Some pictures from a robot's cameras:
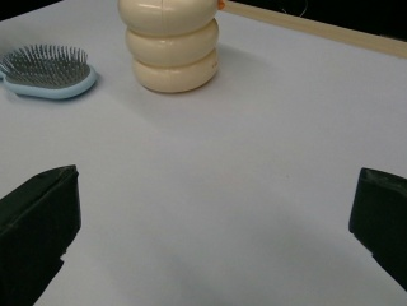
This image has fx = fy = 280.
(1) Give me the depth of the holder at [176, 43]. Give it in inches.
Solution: roughly 10.6 inches
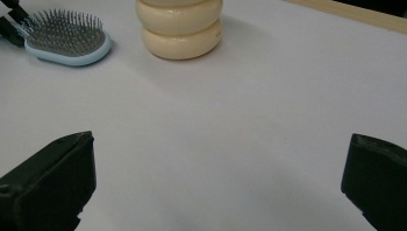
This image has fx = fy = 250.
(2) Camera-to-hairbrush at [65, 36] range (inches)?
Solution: roughly 12.4 inches
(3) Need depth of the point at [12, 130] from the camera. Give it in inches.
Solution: roughly 9.5 inches
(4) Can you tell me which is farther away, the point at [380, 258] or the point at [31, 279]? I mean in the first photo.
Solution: the point at [380, 258]
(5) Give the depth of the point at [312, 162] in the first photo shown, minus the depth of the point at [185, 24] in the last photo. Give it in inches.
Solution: -1.5 inches
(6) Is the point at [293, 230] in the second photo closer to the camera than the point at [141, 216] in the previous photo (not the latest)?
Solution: yep
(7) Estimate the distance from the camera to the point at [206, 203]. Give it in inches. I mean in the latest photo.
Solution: roughly 7.3 inches
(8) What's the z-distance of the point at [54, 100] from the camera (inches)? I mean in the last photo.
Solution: roughly 10.6 inches
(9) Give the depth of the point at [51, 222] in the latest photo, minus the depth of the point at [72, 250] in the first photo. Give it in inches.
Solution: -4.9 inches
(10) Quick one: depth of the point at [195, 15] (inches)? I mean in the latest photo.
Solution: roughly 10.7 inches
